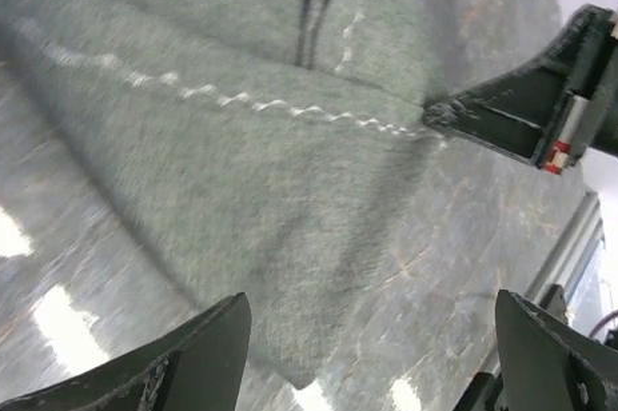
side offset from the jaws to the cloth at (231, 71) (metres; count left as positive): +0.065
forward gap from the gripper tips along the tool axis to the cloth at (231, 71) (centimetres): 13.4
